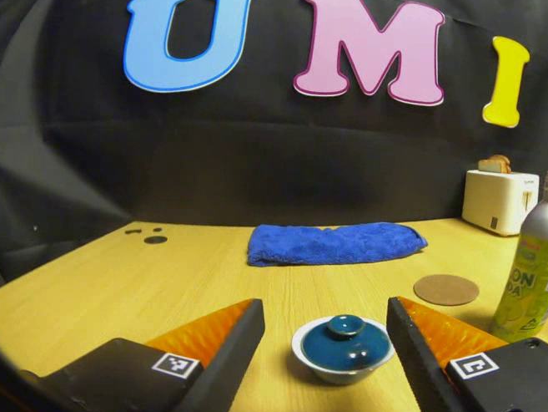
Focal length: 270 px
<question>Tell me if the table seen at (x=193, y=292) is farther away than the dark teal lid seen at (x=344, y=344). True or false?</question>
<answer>True.</answer>
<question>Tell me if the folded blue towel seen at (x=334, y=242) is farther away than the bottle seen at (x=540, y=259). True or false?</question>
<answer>True.</answer>
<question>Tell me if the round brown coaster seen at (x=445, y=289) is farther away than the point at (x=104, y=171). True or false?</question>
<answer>False.</answer>
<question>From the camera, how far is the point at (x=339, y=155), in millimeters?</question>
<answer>580 mm.</answer>
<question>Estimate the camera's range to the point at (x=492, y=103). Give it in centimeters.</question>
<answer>49.5 cm.</answer>
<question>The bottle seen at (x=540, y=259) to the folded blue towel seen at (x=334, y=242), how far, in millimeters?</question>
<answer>374 mm.</answer>
